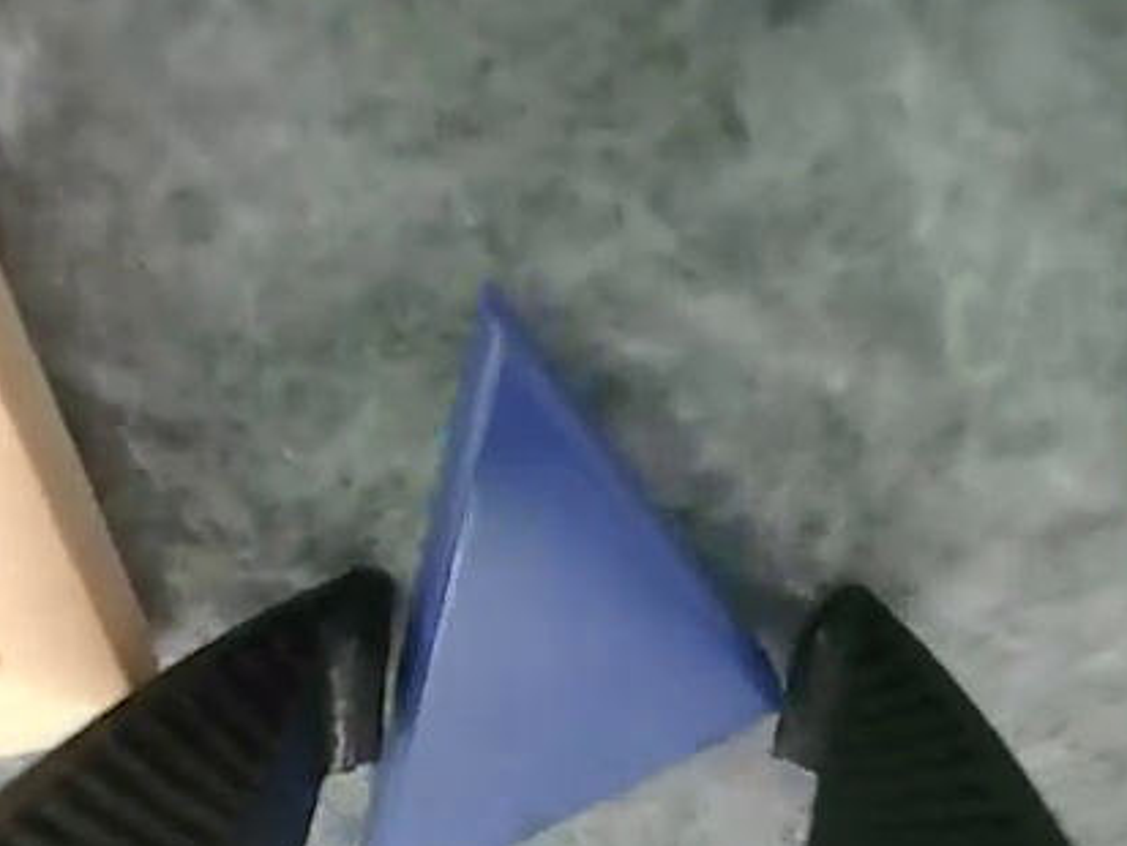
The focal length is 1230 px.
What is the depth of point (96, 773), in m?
0.091
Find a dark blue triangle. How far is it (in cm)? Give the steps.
Location: (549, 623)
Endpoints: (412, 598), (779, 683)
Size in the image = sqrt((779 - 412)^2 + (683 - 598)^2) = 377 px
True size: about 3.5 cm
Depth = focal length * true size / size in the image = 1230 * 3.5 / 377 = 11.4 cm
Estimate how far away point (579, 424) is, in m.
0.099
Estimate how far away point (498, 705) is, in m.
0.110
